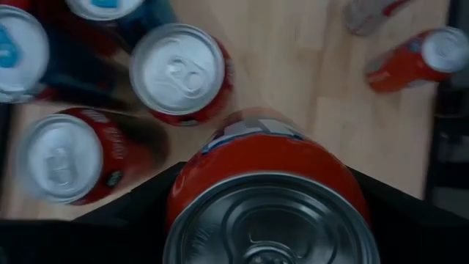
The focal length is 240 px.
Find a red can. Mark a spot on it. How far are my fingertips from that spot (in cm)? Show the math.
Where the fingertips would meet: at (258, 175), depth ≈ 11.0 cm
Red can: at (267, 192), depth ≈ 6.3 cm
Ahead = object depth - fingertip depth = 6.3 - 11.0 = -4.7 cm
Right of the fingertips ≈ -0.2 cm
Down from the fingertips ≈ -0.4 cm
Straight-line distance = √(ahead² + right² + down²) = √((-4.7)² + (-0.2)² + (-0.4)²) = 4.7 cm
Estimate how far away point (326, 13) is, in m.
0.406
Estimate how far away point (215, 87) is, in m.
0.140
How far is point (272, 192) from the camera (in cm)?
6.3
